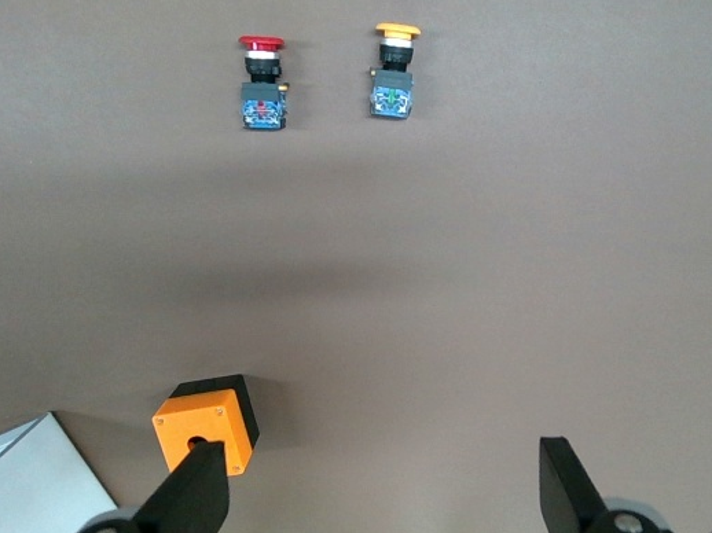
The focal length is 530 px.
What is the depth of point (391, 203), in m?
0.52
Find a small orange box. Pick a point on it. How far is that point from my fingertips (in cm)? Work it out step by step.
Where the fingertips would meet: pixel (383, 448), depth ≈ 16.4 cm
Small orange box: pixel (187, 421), depth ≈ 50.3 cm
Forward = object depth - fingertip depth = 50.3 - 16.4 = 33.9 cm
Right of the fingertips ≈ -20.8 cm
Down from the fingertips ≈ 9.8 cm
Distance = √(forward² + right² + down²) = √(33.9² + (-20.8)² + 9.8²) = 41.0 cm
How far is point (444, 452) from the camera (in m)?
0.59
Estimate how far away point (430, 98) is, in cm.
49.2
